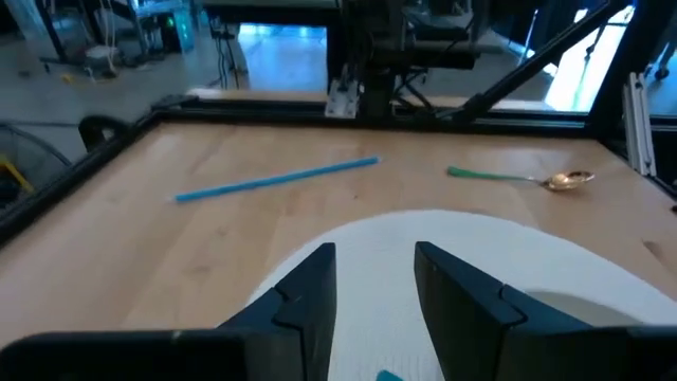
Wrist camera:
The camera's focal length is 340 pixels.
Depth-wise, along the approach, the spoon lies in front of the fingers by thirty centimetres.
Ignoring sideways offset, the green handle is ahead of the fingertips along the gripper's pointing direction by thirty-four centimetres.
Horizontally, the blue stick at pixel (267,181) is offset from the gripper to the left.
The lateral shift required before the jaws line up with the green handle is fourteen centimetres right.
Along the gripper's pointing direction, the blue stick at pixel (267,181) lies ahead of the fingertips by thirty centimetres.
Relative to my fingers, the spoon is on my right.
